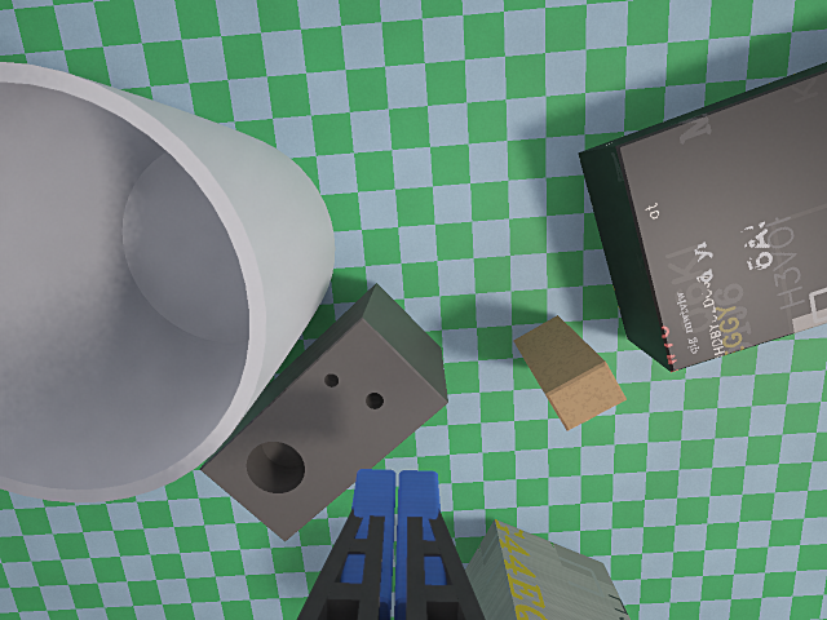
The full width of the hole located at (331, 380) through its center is 0.2 inches.
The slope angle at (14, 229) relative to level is 89 degrees.
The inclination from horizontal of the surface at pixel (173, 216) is 0 degrees.
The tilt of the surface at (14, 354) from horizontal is 89 degrees.
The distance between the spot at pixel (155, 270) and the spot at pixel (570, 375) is 6.2 inches.
